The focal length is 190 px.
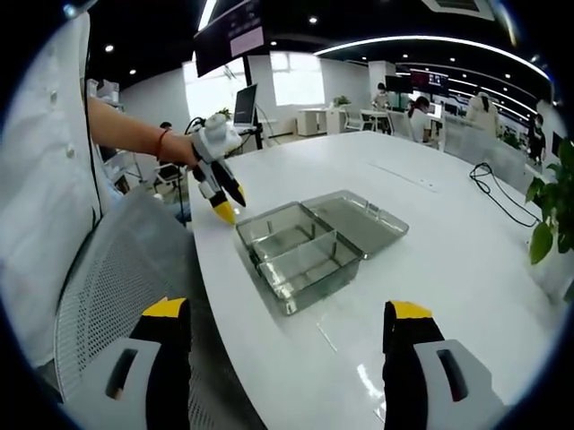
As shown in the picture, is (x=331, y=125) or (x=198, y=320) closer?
(x=198, y=320)

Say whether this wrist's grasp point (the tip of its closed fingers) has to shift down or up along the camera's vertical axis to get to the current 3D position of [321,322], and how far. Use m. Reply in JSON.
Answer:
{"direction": "down", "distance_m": 0.056}

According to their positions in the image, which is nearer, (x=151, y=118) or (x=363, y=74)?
(x=151, y=118)

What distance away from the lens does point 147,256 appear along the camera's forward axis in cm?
21.6

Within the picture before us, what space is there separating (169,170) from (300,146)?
1847 millimetres

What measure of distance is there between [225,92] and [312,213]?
16.126ft

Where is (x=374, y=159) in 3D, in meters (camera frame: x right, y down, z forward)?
(0.319, -0.221, 0.625)

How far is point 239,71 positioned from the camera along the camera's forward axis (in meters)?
3.594

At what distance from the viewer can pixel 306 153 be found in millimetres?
730

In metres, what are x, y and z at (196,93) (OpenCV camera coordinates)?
(-2.218, -3.056, 3.484)

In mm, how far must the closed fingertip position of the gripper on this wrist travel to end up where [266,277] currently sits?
82

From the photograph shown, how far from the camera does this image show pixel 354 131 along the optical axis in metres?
3.394

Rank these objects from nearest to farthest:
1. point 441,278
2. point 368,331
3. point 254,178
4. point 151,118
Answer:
1. point 368,331
2. point 441,278
3. point 254,178
4. point 151,118

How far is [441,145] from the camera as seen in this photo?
3.985 feet

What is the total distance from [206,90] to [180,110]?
797 mm

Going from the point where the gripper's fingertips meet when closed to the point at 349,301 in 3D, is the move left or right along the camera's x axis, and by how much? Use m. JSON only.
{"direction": "right", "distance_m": 0.071}

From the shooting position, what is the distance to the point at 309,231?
0.313 meters

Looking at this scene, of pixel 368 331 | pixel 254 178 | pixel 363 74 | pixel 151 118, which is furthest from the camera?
pixel 363 74

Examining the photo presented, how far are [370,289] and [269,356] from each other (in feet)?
0.483

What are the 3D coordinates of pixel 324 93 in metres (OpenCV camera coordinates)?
(1.073, -3.711, 4.655)

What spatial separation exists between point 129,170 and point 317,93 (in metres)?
5.073

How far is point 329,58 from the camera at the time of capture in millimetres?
4150

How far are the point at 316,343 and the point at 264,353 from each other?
5.7cm

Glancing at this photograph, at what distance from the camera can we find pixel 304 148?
2.659 ft

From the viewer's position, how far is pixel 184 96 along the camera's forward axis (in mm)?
3381

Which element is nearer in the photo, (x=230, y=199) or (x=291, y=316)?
(x=291, y=316)

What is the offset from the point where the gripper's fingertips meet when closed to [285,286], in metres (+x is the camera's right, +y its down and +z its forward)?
(-0.007, 0.026, 0.111)
